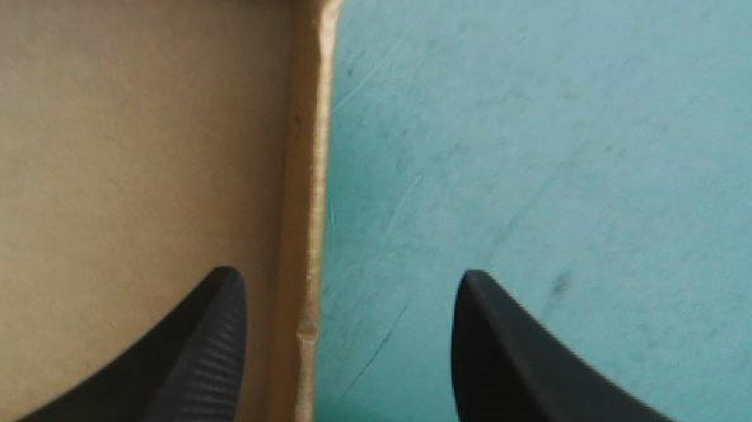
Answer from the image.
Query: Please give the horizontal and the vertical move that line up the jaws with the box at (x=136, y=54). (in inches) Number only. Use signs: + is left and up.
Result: 2.9, 1.1
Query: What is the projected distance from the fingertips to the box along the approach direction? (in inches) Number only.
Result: 4.5
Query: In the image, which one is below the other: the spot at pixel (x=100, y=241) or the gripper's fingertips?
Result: the gripper's fingertips
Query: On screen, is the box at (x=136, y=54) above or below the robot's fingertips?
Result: above
